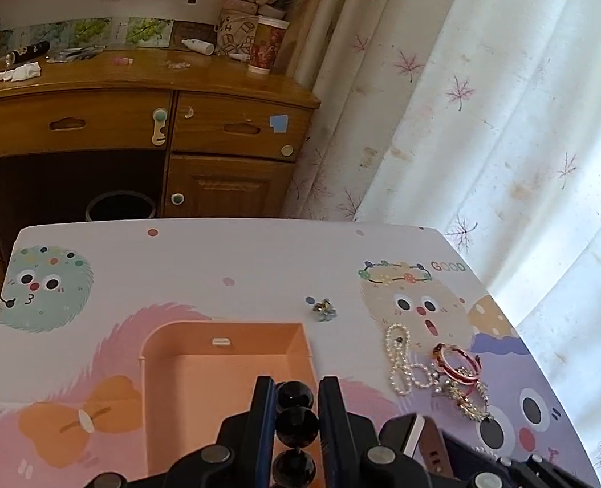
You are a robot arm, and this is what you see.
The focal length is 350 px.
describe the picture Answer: A black gripper with round black beads between its fingers is over an orange tray on a cartoon-print table, with jewelry to the right and a cluttered wooden desk and curtain behind.
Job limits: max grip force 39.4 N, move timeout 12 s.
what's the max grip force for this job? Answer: The max grip force is 39.4 N.
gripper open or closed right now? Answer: Partly open, with black beads between the fingers
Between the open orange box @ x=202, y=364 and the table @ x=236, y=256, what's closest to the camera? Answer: the open orange box
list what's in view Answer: A black gripper, shiny black beads, an orange tray, a pearl strand, red and gold-toned bracelets, a small shiny trinket, a cartoon-print table, a wooden desk with a paper cup, and a pale curtain.
